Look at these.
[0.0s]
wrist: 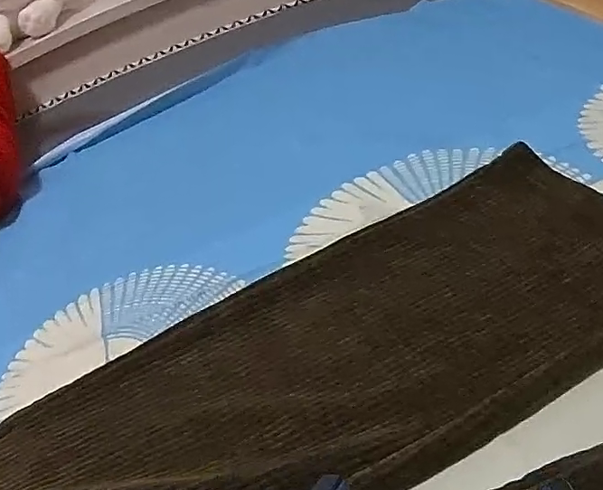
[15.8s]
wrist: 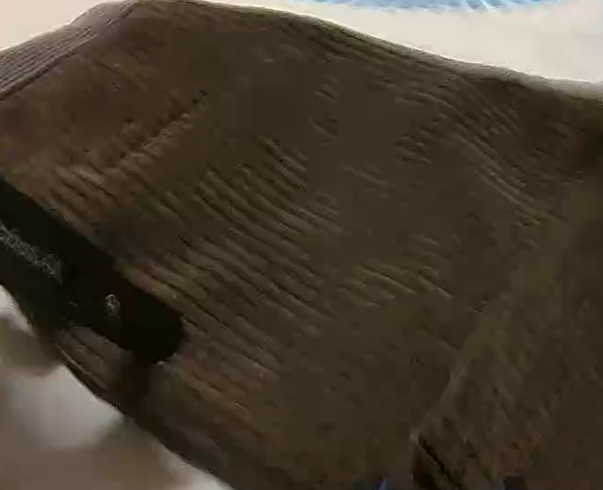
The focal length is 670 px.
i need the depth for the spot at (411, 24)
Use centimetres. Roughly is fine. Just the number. 43
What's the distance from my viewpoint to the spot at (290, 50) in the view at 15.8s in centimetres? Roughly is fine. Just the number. 33
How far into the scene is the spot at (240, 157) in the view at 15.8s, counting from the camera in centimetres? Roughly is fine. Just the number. 29
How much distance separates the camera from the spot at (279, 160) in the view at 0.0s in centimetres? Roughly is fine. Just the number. 76
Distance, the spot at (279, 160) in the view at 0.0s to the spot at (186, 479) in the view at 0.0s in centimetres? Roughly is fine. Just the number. 43
